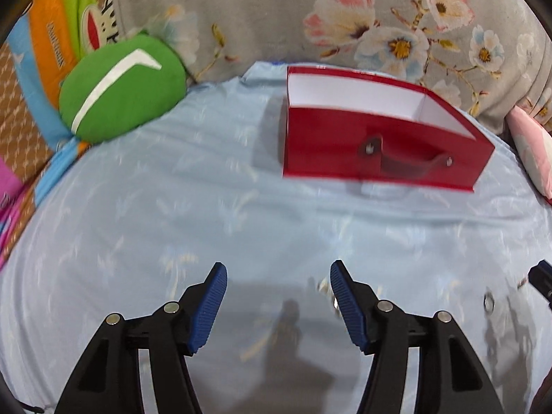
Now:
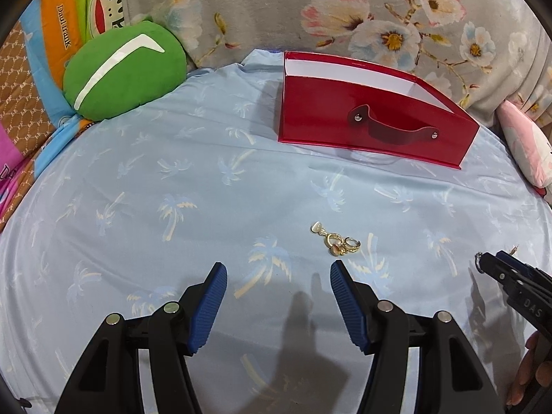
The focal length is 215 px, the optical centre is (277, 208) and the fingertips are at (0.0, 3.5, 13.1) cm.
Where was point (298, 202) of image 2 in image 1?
[305, 254]
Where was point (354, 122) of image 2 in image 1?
[365, 154]
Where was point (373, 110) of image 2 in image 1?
[386, 140]
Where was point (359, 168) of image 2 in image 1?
[370, 210]
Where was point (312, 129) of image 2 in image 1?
[319, 159]
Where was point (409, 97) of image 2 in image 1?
[425, 124]
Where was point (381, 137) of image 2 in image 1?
[393, 170]
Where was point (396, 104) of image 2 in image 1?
[409, 131]
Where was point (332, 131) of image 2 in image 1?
[341, 161]
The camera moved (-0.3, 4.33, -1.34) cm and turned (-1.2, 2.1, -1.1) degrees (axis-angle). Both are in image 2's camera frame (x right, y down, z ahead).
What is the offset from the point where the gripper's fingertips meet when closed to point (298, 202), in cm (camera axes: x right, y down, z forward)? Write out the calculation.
Same point in image 1: (305, 254)
Lens distortion: small
Without the rotation = (305, 254) rotated by (1.2, -2.1, 1.1) degrees = (296, 250)
Disparity in y = 250 - 202 = 48 px
Pixels from centre = 250 - 208 = 42 px
Depth = (focal length * move down - pixels from centre * move ahead) / disparity = (215 * 4.33 - 42 * (-1.34)) / 48 = (930.95 - (-56.28)) / 48 = 987.23 / 48 = 20.6 cm
Right of the camera = (x - centre x) * depth / focal length = (298 - 277) * 20.6 / 215 = 2.0 cm
Down from the camera = (y - centre y) * depth / focal length = (202 - 208) * 20.6 / 215 = -0.6 cm
From the fingertips = (right, down, depth) - fingertips = (2.0, -0.6, 20.6) - (0.0, 3.5, 13.1) = (2.0, -4.1, 7.5) cm
Is that point where the fingertips would close? no
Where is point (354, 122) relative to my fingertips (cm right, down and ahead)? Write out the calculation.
Same point in image 1: (365, 154)
Lens distortion: too large to triangulate
Depth: about 24.7 cm
Right of the camera: about 9.8 cm
Down from the camera: about -11.0 cm
From the fingertips = (right, down, depth) - fingertips = (9.8, -11.0, 24.7) - (0.0, 3.5, 13.1) = (9.8, -14.5, 11.6) cm
Is that point where the fingertips would close? no
